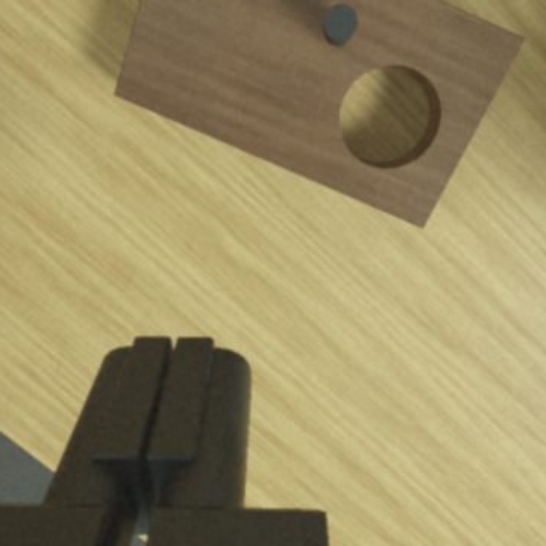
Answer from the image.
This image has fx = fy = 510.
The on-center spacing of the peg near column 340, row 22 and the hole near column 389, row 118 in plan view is 3 centimetres.
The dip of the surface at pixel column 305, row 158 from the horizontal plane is 0 deg.
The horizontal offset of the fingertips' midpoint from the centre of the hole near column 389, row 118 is 6 centimetres.
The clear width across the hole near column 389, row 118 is 3 centimetres.
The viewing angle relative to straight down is 20 deg.
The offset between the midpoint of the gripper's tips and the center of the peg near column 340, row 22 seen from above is 7 centimetres.
